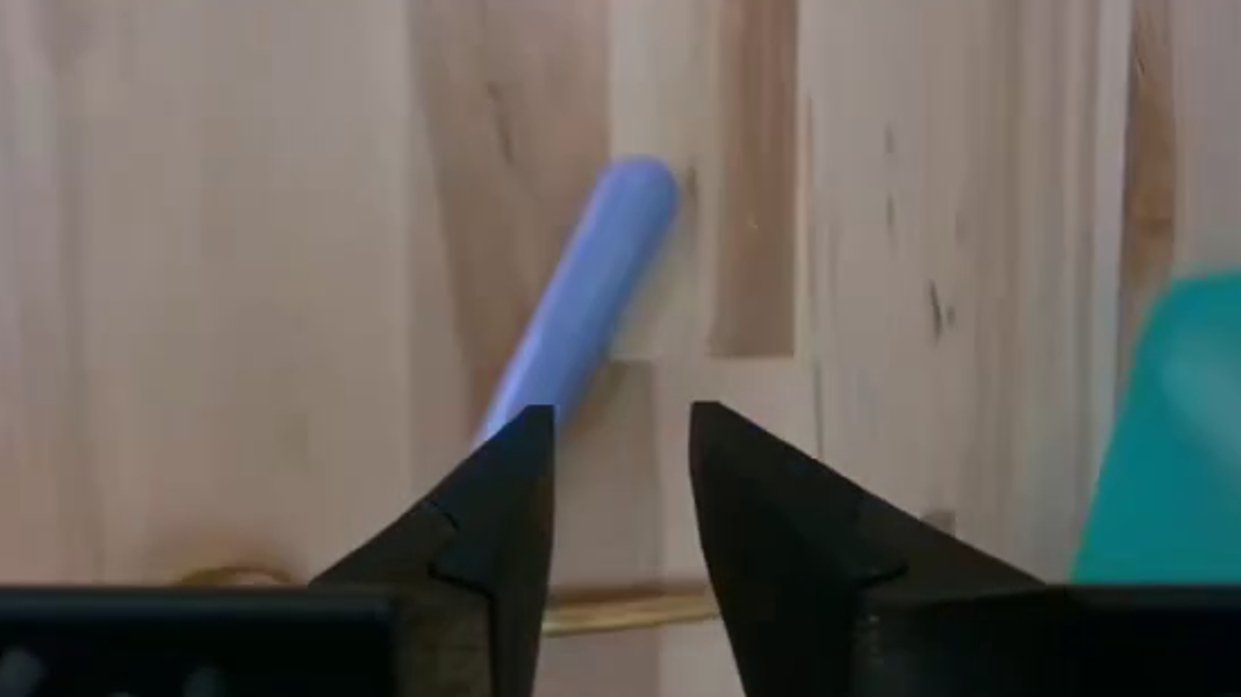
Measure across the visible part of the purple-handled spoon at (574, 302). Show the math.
True size ~ 1.8 cm
Edges: (544, 288), (619, 323)
Size in pixels = sqrt((619 - 544)**2 + (323 - 288)**2) = 83 px
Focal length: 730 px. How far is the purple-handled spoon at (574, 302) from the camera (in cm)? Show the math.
Distance = focal length * true size / size in pixels = 730 * 1.8 / 83 = 15.8 cm
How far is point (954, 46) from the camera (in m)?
0.168
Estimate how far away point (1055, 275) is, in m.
0.175
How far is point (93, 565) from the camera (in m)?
0.147
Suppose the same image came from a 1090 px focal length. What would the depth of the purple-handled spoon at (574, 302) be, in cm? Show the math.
Distance = focal length * true size / size in pixels = 1090 * 1.8 / 83 = 23.6 cm
